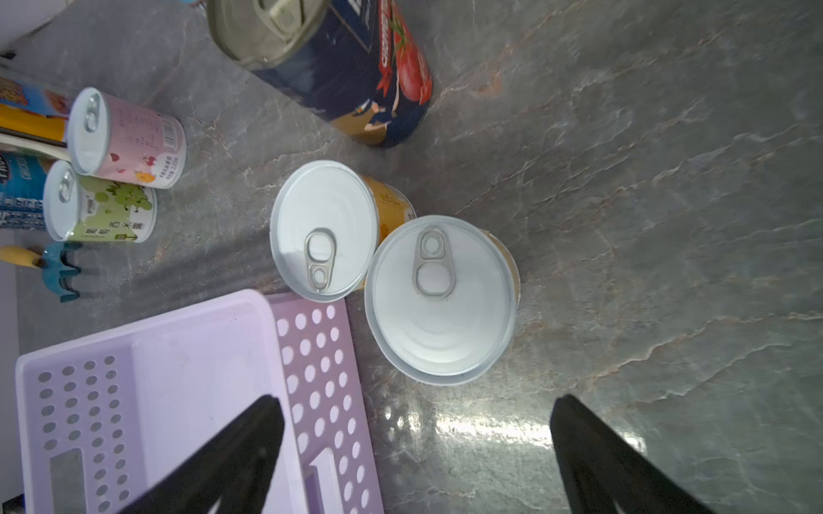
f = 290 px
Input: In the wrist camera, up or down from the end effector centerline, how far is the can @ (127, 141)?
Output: 5.3 cm up.
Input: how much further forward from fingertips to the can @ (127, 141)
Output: 21.2 cm.
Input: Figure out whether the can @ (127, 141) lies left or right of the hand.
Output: Left.
